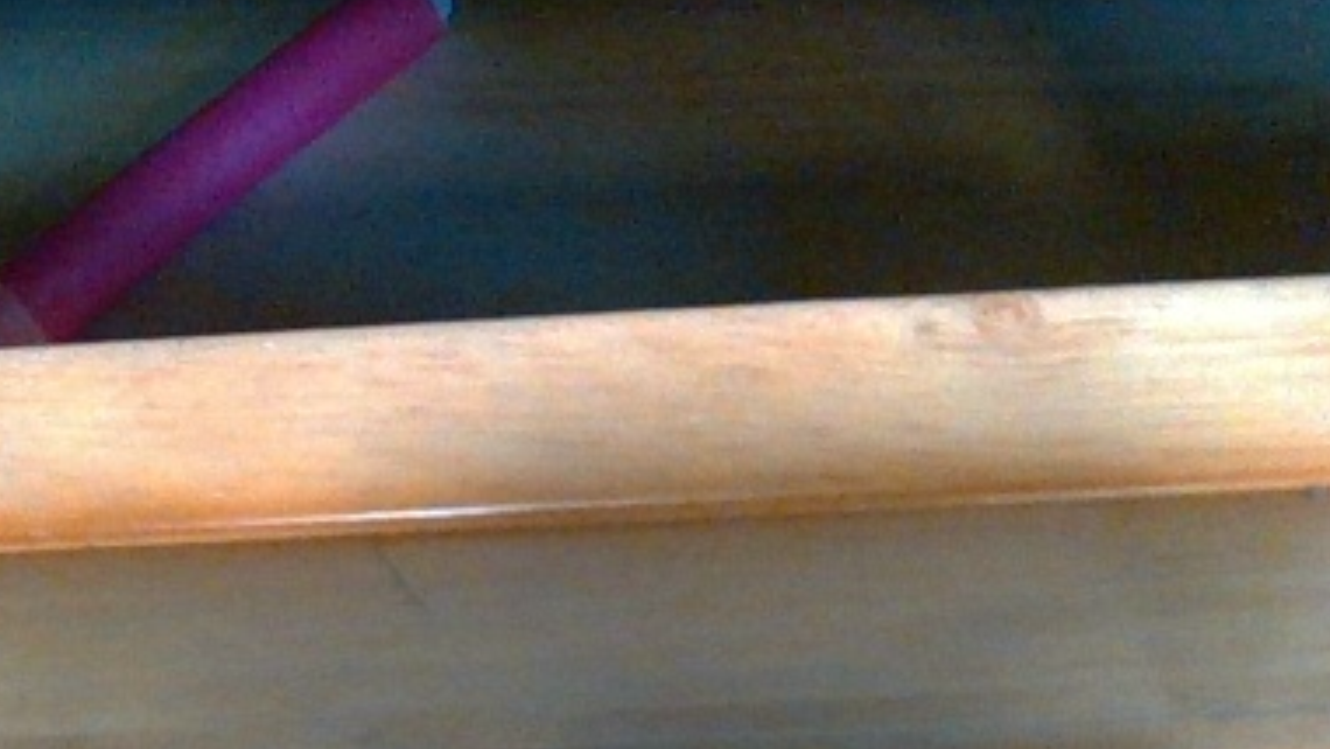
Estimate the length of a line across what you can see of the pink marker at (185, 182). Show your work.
Actual size ≈ 1.5 cm
Edge pixels: (155, 143), (215, 221)
Size in pixels = sqrt((215 - 155)^2 + (221 - 143)^2) = 98 px
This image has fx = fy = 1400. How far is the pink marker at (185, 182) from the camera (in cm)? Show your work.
Depth = focal length * actual size / size in pixels = 1400 * 1.5 / 98 = 21.4 cm
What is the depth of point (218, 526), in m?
0.072
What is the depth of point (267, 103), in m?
0.220
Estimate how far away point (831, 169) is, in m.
0.222
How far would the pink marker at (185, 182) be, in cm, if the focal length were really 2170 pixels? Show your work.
Depth = focal length * actual size / size in pixels = 2170 * 1.5 / 98 = 33.2 cm
